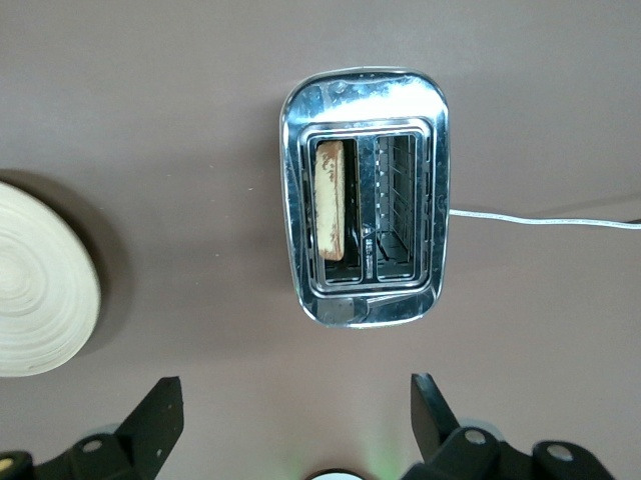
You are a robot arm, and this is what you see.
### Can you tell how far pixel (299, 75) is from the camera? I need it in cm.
Somewhere near 48.7 centimetres.

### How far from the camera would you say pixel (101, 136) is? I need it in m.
About 0.506 metres.

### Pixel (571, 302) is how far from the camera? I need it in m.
0.600 metres or so.

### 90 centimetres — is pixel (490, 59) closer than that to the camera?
yes

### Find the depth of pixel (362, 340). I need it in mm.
Its depth is about 617 millimetres.

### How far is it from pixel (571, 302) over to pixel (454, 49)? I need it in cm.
42.1 centimetres

